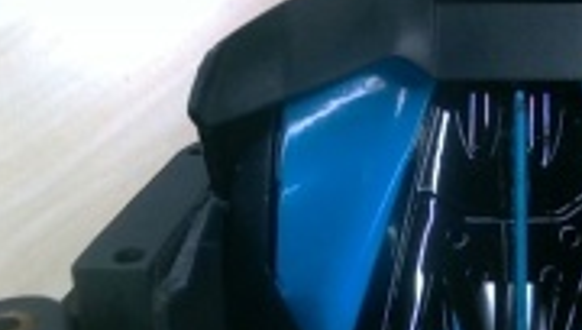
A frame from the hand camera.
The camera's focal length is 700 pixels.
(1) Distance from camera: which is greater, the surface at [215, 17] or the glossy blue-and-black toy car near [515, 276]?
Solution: surface at [215, 17]
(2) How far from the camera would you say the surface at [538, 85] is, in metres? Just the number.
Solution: 0.068
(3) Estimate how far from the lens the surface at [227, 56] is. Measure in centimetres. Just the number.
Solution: 7.7
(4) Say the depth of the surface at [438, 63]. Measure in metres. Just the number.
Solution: 0.069
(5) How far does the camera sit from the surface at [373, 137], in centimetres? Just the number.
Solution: 7.2
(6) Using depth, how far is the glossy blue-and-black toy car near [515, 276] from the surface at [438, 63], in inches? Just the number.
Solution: 0.9
